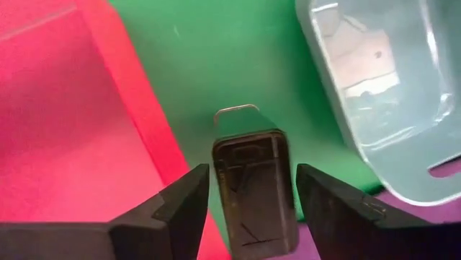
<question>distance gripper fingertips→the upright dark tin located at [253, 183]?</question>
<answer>Approx. 0.5 cm</answer>
